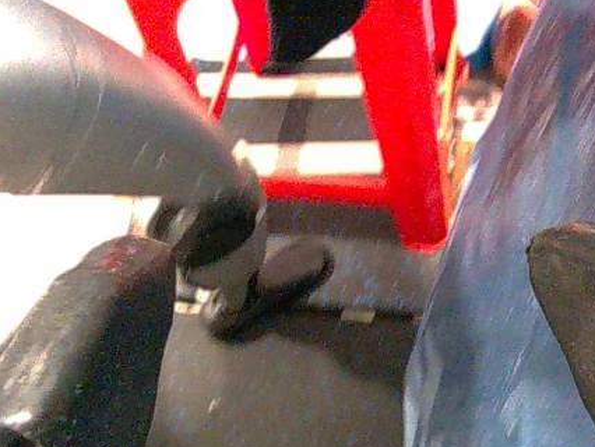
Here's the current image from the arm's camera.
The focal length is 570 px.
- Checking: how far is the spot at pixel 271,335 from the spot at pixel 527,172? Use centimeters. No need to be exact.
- Around 53 centimetres, point to point.
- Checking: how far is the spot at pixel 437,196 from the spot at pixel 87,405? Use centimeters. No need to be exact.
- Around 67 centimetres, point to point.
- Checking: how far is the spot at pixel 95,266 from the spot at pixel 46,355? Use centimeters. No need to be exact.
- Around 2 centimetres, point to point.
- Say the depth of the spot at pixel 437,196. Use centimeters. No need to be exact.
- Close to 70 centimetres.
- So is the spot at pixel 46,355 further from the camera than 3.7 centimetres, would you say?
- yes
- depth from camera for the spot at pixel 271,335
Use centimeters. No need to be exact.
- Roughly 78 centimetres.
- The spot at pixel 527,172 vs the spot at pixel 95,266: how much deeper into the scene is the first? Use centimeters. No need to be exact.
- by 23 centimetres
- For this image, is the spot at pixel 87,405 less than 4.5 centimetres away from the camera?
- no
